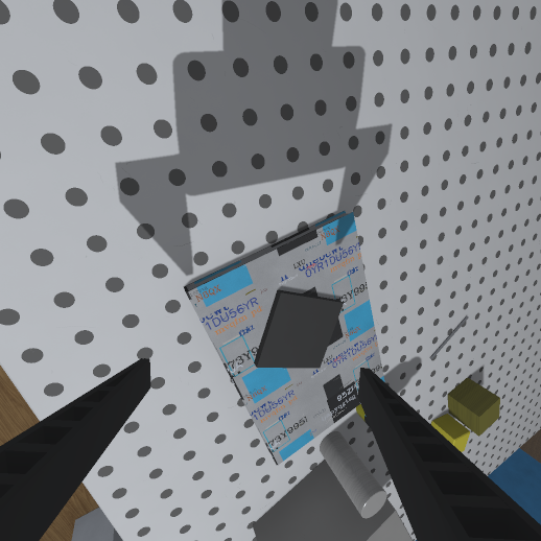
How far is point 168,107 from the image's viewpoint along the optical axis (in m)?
0.17

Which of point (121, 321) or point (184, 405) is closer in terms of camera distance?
point (121, 321)

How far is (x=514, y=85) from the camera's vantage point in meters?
0.29

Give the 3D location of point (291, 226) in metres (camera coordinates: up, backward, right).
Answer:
(0.038, -0.233, 0.018)

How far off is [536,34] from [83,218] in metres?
0.47

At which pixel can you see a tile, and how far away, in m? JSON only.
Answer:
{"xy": [298, 330], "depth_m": 0.245}

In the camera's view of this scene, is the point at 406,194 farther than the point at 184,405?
Yes

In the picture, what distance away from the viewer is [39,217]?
6.42 inches

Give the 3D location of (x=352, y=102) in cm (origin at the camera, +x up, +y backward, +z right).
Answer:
(13.7, -22.1, 6.7)

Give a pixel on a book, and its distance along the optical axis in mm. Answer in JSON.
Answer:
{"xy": [245, 313], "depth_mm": 226}

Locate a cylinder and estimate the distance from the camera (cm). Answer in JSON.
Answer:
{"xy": [353, 474], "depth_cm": 29.6}

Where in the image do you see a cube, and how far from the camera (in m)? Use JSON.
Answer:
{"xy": [452, 430], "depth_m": 0.423}

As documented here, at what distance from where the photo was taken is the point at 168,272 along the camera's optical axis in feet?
0.67

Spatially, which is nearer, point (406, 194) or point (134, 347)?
point (134, 347)

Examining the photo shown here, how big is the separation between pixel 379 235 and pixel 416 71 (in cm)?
14.7

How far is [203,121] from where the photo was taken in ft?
0.59

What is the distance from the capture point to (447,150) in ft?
0.92

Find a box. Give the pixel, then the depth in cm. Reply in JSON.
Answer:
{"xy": [329, 522], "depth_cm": 30.1}

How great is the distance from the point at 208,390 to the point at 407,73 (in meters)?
0.33

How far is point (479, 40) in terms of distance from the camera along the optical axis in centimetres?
25.4

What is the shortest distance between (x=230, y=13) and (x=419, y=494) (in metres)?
0.25

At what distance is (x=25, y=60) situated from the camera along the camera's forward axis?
0.461 feet
